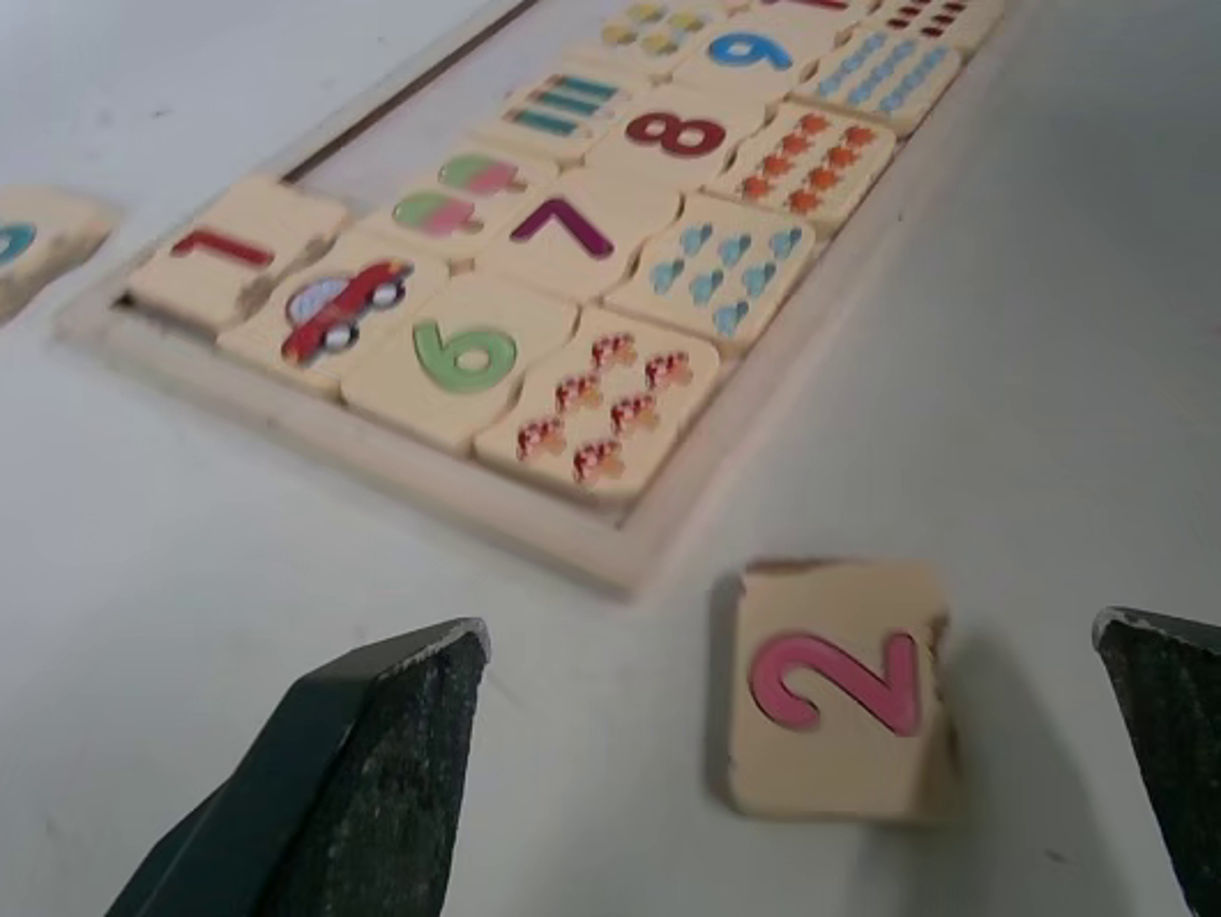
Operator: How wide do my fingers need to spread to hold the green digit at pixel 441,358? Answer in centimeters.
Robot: 1.7 cm
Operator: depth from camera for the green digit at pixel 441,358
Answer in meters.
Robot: 0.151 m
